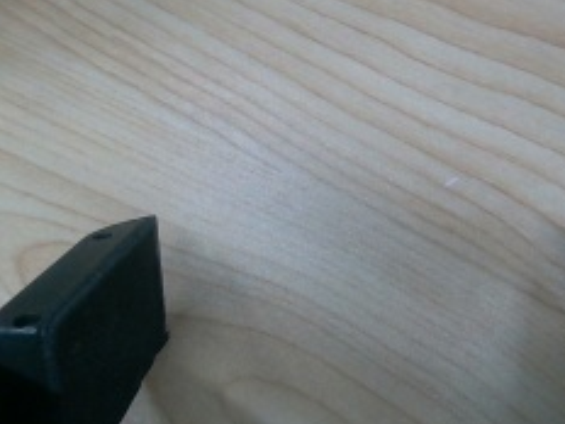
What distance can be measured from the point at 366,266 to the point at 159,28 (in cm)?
8.6

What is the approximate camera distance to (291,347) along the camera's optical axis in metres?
0.099

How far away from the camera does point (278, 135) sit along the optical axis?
4.87 inches

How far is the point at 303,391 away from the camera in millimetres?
95

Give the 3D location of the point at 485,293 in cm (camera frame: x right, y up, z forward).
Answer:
(4.0, -1.6, 10.2)

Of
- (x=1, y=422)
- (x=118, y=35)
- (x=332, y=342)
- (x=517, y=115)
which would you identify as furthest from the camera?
(x=118, y=35)

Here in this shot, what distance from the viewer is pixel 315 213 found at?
11.3 centimetres

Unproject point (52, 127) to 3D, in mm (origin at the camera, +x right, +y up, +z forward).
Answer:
(-54, 20, 129)

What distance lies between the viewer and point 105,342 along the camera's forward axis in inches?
2.87

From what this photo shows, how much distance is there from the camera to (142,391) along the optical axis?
0.323ft

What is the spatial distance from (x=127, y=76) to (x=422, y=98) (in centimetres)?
7.3

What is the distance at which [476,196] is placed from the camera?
112mm

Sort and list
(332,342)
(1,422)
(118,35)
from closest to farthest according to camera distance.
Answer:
(1,422) < (332,342) < (118,35)

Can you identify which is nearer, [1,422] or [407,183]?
[1,422]

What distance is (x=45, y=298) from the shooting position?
6.6 centimetres

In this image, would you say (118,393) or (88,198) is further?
(88,198)

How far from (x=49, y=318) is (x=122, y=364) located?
0.018 m

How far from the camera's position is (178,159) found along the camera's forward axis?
122 mm

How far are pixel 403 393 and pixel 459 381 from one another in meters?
0.011

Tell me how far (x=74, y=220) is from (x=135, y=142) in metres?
0.023

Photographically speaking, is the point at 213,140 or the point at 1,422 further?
the point at 213,140

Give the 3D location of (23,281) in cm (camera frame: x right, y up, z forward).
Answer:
(-5.2, -1.4, 11.1)

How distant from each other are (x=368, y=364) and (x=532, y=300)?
0.035 meters
